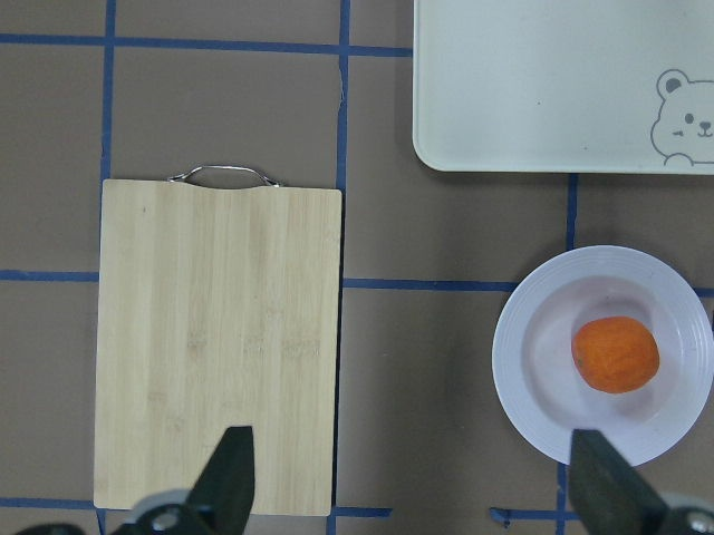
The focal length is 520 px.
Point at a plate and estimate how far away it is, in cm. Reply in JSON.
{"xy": [586, 284], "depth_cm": 51.5}
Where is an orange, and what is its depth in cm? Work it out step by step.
Position in the image: (616, 353)
Opposite edges: (606, 318), (625, 392)
Apparent span = √((625 − 606)² + (392 − 318)²) = 76 px
Actual span ≈ 7.0 cm
Distance from the camera = focal length × actual span ÷ apparent span = 520 × 7.0 ÷ 76 = 47.9 cm
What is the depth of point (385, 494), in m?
0.538
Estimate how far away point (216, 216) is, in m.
0.525
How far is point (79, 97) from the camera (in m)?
0.531
